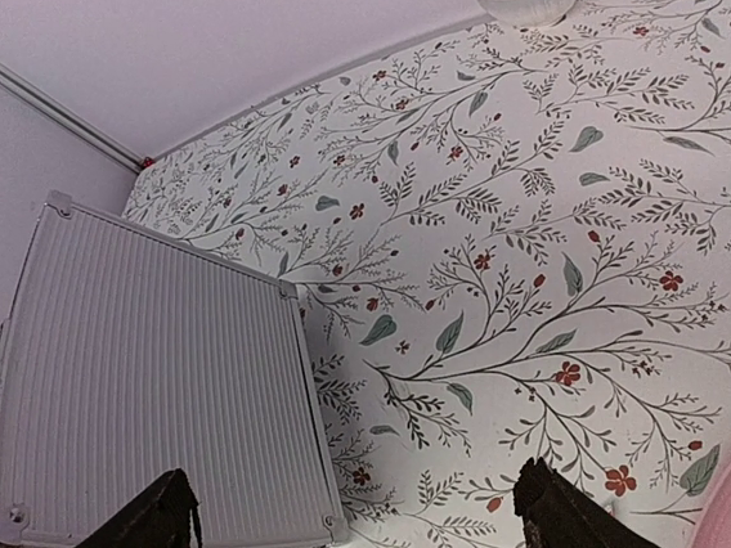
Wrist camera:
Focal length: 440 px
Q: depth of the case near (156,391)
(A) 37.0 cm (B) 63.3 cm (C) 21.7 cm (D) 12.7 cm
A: C
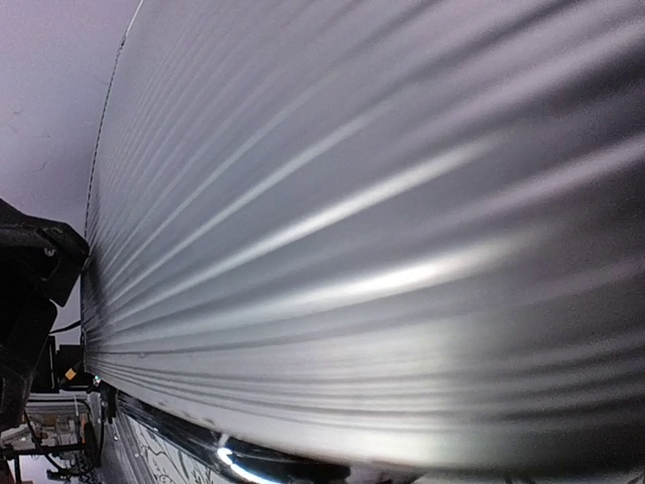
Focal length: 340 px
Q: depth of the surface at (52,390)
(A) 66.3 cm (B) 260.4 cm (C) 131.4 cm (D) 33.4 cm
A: D
